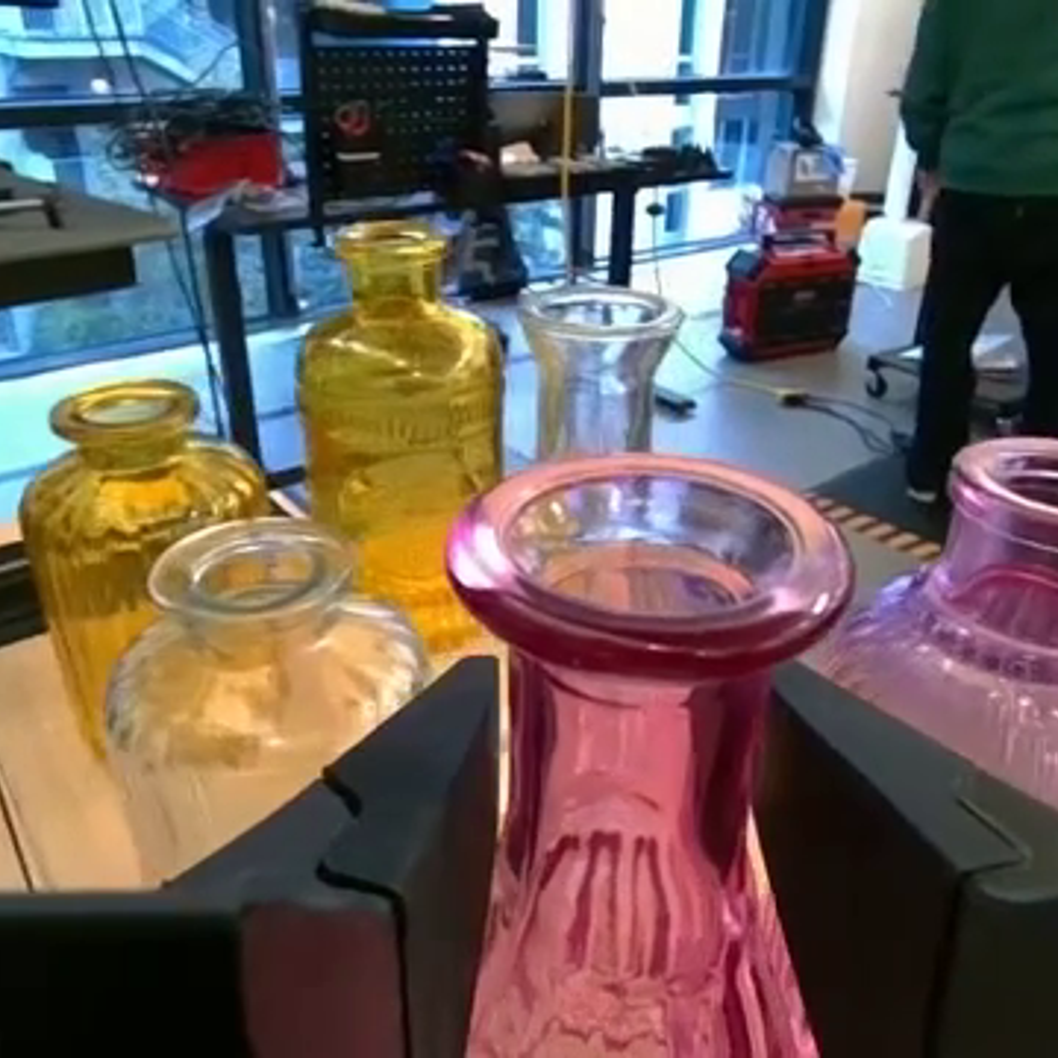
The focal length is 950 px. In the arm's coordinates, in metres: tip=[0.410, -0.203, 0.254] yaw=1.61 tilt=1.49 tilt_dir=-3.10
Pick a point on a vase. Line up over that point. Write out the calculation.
Vase: pixel (650, 571)
Where the gripper would land: (628, 691)
Offset right in the picture ~ 0.001 m
Offset up in the picture ~ -0.004 m
Picture right, in the arm's axes = (cos(yaw), sin(yaw)) = (cos(1.61), sin(1.61)) = (-0.039, 0.999)
Picture up, in the arm's axes = (-sin(yaw), cos(yaw)) = (-0.999, -0.039)
Move = offset right * picture right + offset up * picture up = 0.001 * (-0.039, 0.999) + (-0.004) * (-0.999, -0.039) = (0.004, 0.001) m
New position = tip + move = (0.410, -0.203) + (0.004, 0.001) = (0.414, -0.202) m
Length of the move = sqrt(0.004**2 + 0.001**2) = 0.004 m
Lined up before the move (within 0.02 m)? 0.004 < 0.02, so yes
